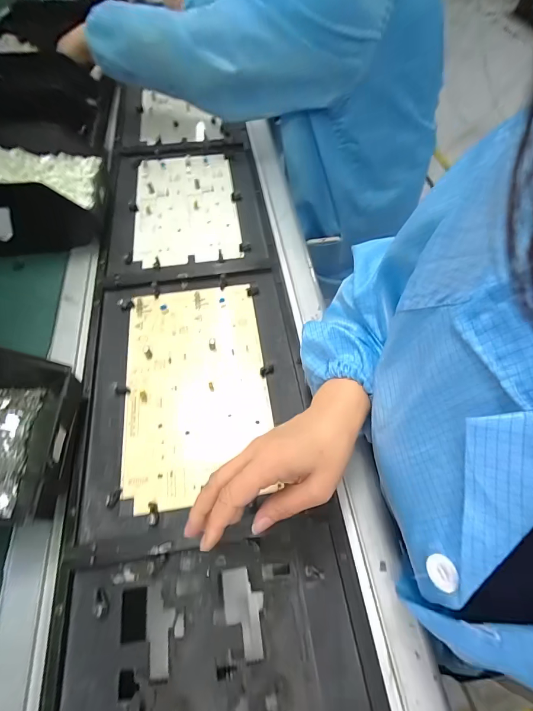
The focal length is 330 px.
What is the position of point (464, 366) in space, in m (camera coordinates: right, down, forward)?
(0.117, 0.006, 0.197)

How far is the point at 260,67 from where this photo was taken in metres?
0.526

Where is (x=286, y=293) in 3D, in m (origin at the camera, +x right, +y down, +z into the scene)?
(0.029, -0.090, 0.486)

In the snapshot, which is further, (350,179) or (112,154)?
(350,179)

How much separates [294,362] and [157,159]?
0.501 metres

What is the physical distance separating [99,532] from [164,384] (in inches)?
6.58

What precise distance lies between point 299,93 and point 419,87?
0.253 m

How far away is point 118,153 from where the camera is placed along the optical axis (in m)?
0.618

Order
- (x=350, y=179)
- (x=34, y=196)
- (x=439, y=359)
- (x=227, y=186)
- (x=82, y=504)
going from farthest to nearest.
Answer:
(x=350, y=179), (x=227, y=186), (x=34, y=196), (x=82, y=504), (x=439, y=359)

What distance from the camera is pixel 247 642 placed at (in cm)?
37.5

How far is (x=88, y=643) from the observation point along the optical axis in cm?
30.2

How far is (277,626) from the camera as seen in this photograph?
301 mm

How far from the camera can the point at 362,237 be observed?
2.555 ft

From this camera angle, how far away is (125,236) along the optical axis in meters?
0.531

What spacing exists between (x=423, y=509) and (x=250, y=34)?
25.28 inches

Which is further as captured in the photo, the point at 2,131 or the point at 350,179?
the point at 350,179

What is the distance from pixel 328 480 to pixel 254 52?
0.617 metres

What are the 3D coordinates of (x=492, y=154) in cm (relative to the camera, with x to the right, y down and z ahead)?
(13.8, -12.3, 20.4)

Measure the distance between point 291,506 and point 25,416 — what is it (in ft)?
1.016

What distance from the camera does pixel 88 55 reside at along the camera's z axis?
23.60 inches

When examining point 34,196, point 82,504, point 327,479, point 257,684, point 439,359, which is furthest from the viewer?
point 34,196

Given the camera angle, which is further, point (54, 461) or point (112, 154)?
point (112, 154)

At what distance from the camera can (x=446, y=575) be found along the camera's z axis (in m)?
0.202
